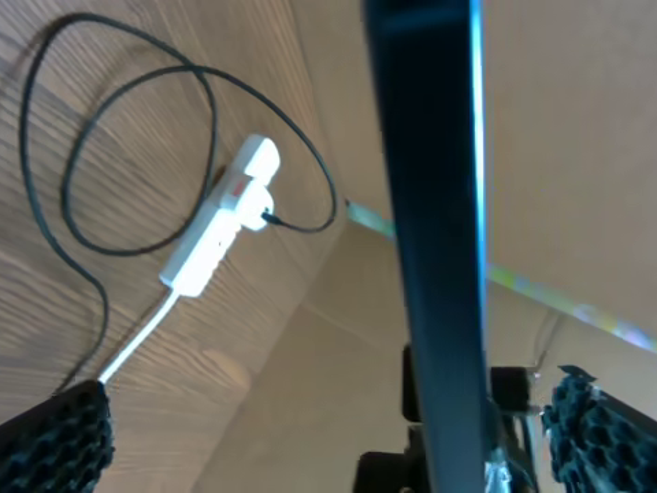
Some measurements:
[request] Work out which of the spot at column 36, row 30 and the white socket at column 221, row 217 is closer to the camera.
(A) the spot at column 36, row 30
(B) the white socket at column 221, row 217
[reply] A
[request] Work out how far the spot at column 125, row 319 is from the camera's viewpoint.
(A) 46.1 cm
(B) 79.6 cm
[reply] A
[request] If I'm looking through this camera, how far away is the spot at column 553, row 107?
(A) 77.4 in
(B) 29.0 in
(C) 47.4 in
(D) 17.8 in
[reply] D
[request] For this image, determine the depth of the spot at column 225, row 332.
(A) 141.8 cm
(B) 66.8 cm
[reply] B
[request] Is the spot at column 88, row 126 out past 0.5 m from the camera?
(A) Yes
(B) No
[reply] B
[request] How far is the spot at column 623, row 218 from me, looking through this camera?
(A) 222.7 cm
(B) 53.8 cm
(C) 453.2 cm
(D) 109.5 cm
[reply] B
